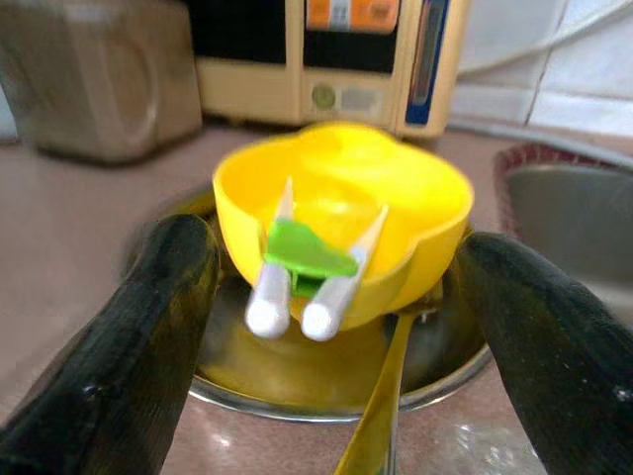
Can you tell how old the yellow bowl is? No, I can't tell its age from what I see.
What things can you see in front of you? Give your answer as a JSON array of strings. ["yellow bowl", "white sticks joined by a green clip", "round metal dish", "spoon handle", "cream and black appliance", "boxy metallic container", "metal basin", "clear crinkled plastic", "countertop", "tiled wall"]
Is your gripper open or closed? My gripper is open, with its two dark fingers spread wide apart.
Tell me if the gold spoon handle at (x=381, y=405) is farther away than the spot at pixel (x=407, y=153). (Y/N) N
